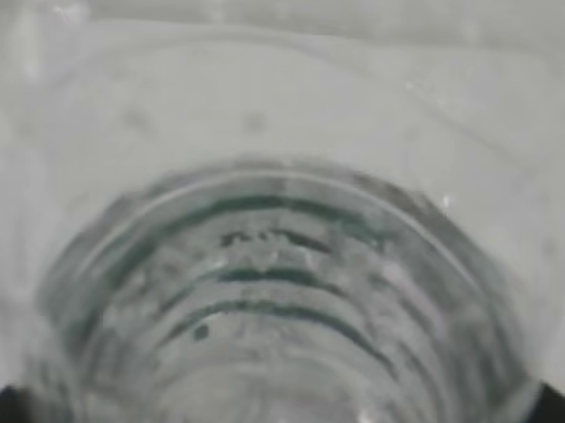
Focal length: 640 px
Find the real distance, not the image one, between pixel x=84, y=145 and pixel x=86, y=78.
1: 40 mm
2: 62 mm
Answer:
2
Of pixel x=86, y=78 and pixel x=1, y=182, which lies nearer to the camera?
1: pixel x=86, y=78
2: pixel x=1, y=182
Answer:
2
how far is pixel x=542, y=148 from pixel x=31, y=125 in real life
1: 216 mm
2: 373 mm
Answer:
1
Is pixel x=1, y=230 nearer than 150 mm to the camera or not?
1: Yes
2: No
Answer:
2
